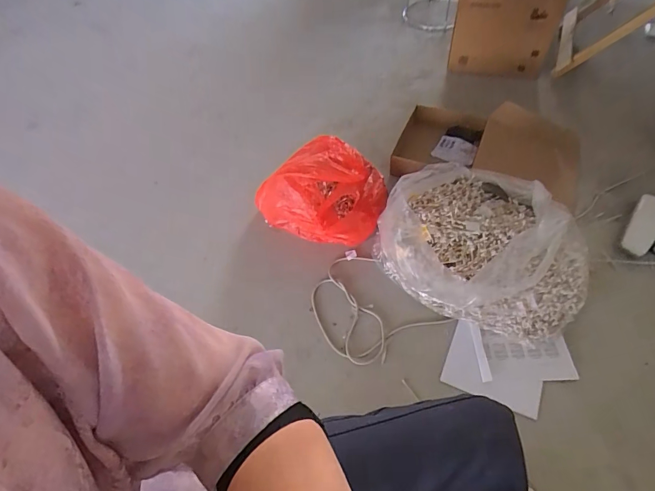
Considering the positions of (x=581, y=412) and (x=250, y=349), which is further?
(x=581, y=412)

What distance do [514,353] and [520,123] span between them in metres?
0.907

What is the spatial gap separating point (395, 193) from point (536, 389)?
1.923 ft

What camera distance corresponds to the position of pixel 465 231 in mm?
1015

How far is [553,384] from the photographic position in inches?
36.51

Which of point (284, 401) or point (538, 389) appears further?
point (538, 389)

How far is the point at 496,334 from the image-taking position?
102.8cm

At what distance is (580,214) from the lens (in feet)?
3.928

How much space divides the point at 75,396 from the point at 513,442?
499 mm

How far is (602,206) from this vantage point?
48.20 inches

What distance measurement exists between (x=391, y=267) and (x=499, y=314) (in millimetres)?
312

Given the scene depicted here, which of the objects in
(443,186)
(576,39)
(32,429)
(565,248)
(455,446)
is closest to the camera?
(32,429)

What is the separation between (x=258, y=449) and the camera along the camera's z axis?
0.243 m

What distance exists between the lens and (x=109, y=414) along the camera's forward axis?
0.694 feet

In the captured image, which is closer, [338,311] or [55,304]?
[55,304]

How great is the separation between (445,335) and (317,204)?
531 millimetres

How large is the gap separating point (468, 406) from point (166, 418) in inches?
15.28

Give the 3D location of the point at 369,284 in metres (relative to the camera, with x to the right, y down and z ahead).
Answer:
(0.123, 0.112, 1.148)

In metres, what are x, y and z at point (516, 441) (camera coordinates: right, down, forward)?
(0.241, 0.249, 0.501)

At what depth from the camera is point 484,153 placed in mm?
1477

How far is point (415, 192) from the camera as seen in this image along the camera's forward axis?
1.145m

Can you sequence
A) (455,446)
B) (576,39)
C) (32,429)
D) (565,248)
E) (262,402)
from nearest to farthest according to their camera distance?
(32,429) → (262,402) → (455,446) → (565,248) → (576,39)

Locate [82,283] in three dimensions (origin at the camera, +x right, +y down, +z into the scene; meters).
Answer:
(-0.123, 0.019, 0.198)
